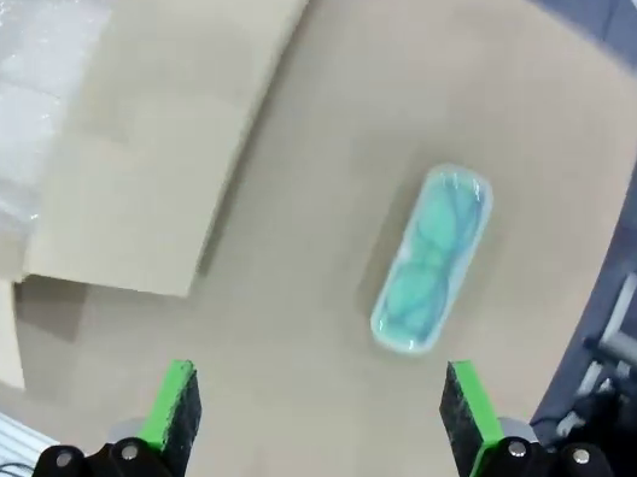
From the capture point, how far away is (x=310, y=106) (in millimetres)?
346

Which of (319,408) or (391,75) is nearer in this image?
(391,75)

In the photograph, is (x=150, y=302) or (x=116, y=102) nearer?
(x=116, y=102)

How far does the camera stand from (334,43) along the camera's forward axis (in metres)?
0.340

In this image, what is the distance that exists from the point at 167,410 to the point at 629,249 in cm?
164.3

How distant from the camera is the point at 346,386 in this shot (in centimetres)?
38.1

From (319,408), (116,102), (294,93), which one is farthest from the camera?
(319,408)

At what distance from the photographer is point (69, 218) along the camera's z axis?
0.854 ft

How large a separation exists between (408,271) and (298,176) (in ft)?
0.389

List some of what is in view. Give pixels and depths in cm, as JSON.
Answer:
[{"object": "green case", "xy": [433, 259], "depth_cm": 35.1}]

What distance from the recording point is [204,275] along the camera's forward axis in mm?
360

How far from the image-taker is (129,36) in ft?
0.806

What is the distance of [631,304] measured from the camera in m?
1.312

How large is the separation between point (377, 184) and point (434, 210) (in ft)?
0.171

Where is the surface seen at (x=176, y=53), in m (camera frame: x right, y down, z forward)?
(-0.095, -0.125, 0.266)

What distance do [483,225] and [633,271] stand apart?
54.36 inches

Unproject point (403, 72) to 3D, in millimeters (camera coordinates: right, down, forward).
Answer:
(71, -140, 346)

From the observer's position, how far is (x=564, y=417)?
135.7 cm
